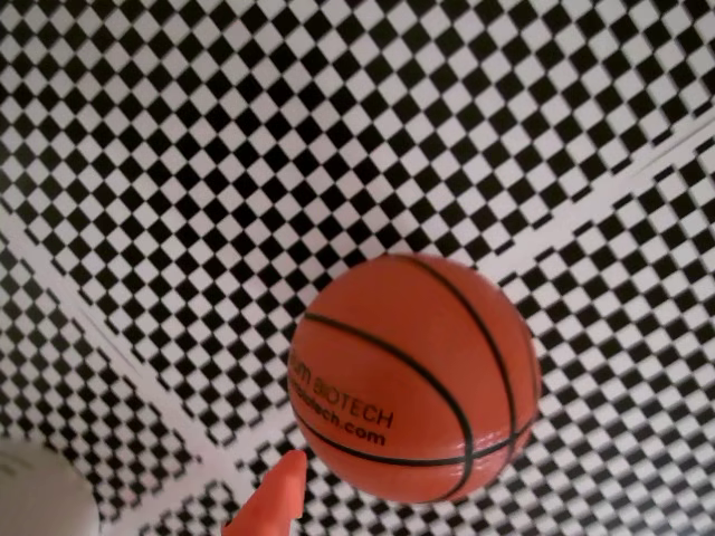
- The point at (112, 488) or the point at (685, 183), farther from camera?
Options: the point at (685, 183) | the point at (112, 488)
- the point at (112, 488)
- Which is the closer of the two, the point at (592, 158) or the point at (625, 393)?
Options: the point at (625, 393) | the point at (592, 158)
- the point at (592, 158)
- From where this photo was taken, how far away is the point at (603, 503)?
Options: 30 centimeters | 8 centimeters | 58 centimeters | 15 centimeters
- 15 centimeters
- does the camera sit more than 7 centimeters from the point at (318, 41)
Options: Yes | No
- Yes
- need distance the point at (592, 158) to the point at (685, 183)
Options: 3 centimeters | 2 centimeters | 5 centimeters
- 3 centimeters
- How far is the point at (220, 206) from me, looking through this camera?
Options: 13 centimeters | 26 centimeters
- 13 centimeters
